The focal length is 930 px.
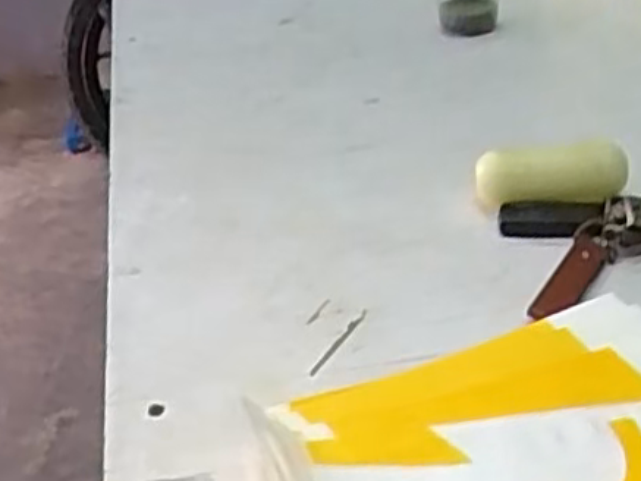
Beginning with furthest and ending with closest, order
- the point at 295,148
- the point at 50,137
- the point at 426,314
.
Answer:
the point at 50,137 → the point at 295,148 → the point at 426,314

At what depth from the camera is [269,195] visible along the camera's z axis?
0.714 m

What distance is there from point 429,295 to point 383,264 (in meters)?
0.046

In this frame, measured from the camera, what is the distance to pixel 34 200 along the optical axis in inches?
90.91

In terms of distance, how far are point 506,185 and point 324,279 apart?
0.144 metres

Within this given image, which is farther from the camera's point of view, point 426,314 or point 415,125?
point 415,125

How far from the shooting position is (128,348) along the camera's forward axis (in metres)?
0.556

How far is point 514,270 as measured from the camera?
57.3cm

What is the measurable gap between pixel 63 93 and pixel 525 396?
2.613 meters

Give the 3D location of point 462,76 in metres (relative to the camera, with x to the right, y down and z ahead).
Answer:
(0.130, -0.149, 0.847)

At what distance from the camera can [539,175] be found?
625mm

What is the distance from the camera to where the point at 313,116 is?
33.42 inches

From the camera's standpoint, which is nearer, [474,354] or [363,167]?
[474,354]

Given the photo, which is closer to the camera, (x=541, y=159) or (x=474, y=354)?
(x=474, y=354)

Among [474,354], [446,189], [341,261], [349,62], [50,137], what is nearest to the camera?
[474,354]

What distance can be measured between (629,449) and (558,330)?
0.329ft

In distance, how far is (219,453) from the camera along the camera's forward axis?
46.5cm

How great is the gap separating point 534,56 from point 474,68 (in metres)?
0.056

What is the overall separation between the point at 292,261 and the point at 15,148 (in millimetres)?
2196

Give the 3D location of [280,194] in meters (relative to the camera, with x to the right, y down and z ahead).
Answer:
(-0.030, -0.035, 0.714)

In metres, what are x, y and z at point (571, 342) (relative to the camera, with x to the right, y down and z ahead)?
(0.112, 0.046, 0.414)

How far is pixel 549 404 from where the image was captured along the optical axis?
0.367 metres

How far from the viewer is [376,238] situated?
0.618m
